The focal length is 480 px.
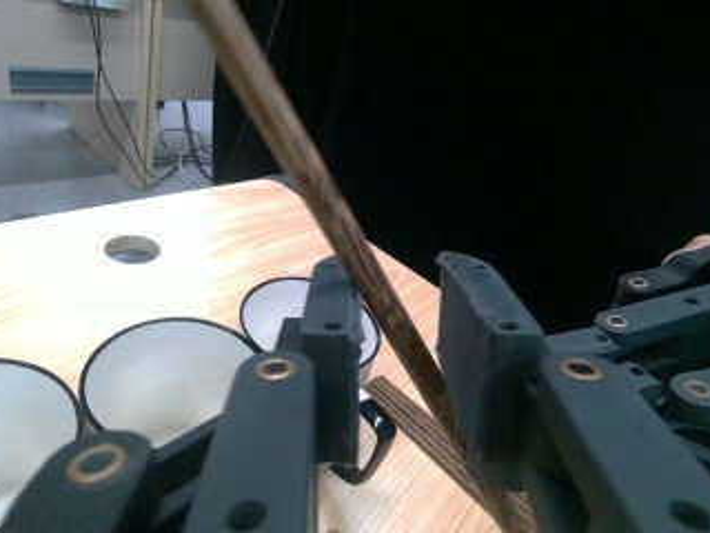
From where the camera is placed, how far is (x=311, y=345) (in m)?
0.075

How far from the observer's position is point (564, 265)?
1.119 metres

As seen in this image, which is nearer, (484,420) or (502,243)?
(484,420)

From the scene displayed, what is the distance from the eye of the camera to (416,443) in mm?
359

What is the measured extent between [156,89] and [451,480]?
62.31 inches

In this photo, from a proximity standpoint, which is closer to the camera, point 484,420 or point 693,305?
point 484,420

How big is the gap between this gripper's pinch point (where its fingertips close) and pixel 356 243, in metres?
0.031

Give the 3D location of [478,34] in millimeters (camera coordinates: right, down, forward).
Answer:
(293, -552, 1143)

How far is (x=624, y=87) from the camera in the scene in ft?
3.138

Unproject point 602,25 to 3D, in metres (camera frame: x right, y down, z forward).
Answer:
(0.495, -0.481, 0.958)

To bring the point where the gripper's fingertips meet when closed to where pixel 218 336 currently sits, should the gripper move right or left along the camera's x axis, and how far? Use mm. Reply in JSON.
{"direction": "left", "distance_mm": 85}

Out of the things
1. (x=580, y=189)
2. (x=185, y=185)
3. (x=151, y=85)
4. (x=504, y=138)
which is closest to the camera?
(x=580, y=189)

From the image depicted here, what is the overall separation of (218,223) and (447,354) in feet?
1.573

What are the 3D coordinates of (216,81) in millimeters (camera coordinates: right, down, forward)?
(-411, -550, 1421)

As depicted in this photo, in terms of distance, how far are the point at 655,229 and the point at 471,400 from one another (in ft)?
3.491

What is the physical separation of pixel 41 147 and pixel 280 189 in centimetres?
155.3

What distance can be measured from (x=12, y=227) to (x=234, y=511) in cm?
49.5

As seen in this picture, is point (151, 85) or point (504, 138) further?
point (151, 85)

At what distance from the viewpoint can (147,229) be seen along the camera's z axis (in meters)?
0.492

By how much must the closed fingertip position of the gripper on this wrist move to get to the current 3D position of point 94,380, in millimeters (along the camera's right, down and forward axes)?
(-131, 46, 109)

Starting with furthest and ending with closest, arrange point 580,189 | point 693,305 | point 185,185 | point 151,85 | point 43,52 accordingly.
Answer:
point 185,185 → point 151,85 → point 43,52 → point 580,189 → point 693,305

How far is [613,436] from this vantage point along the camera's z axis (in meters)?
0.055

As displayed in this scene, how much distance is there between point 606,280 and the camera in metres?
1.060

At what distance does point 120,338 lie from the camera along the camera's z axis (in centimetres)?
24.2

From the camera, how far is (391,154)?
1.423 metres

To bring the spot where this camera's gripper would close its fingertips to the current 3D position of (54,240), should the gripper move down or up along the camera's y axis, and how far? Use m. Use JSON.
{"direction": "up", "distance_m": 0.031}

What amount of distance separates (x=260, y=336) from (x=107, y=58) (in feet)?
4.709
